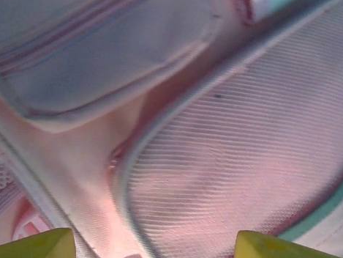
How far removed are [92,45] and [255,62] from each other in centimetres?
8.2

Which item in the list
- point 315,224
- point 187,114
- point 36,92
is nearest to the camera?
point 36,92

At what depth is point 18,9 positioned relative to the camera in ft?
0.365

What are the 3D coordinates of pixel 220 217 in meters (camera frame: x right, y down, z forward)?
(0.025, 0.045, 0.145)

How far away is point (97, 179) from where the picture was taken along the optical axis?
0.142 meters

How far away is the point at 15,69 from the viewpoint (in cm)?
11.2

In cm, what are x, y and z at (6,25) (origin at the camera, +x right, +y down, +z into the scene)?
(-6.6, -4.1, 11.0)

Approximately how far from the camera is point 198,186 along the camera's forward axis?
138mm

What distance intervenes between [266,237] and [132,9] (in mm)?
106

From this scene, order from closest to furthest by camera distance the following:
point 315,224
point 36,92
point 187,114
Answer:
1. point 36,92
2. point 187,114
3. point 315,224

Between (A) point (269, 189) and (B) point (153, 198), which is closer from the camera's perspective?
(B) point (153, 198)

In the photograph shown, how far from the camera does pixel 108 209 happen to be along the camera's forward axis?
145 mm

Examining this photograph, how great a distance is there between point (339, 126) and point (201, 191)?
9.9cm

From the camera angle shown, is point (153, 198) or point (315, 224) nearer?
point (153, 198)

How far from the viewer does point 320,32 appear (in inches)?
6.77

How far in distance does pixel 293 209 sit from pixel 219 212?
4.9 centimetres

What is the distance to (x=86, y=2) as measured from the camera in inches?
4.78

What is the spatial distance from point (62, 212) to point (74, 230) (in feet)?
0.040

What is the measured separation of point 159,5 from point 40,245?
110 mm

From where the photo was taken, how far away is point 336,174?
0.177 metres

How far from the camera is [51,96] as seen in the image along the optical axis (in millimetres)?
114

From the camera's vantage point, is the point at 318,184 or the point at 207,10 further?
the point at 318,184

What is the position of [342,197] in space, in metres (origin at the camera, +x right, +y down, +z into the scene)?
(0.101, 0.040, 0.174)
